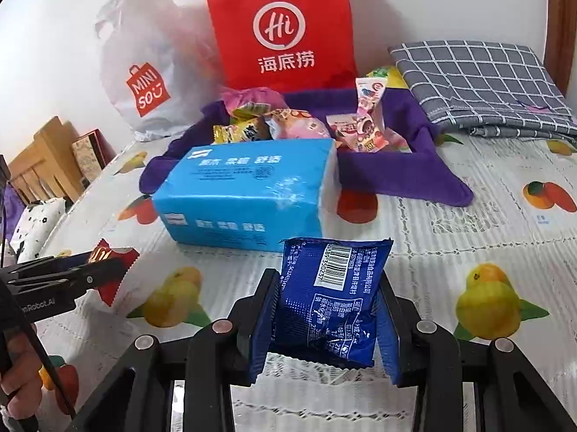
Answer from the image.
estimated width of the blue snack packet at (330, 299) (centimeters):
4
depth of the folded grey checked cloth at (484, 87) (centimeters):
36
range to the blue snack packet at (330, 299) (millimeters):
102
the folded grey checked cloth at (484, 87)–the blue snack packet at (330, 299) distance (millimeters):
444
